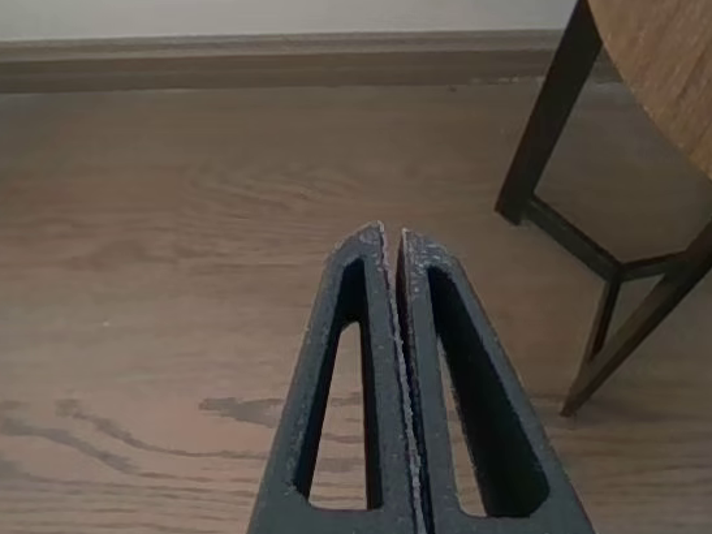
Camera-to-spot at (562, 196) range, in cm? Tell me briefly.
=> Its depth is about 95.8cm.
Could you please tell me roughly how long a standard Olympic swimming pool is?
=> About 50 metres
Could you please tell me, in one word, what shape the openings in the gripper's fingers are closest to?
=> Triangular
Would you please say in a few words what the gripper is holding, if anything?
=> Nothing at all
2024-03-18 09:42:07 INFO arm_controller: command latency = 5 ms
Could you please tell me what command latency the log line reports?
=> The log line reports a command latency of 5 ms.
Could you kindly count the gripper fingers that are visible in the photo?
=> There are two gripper fingers visible.
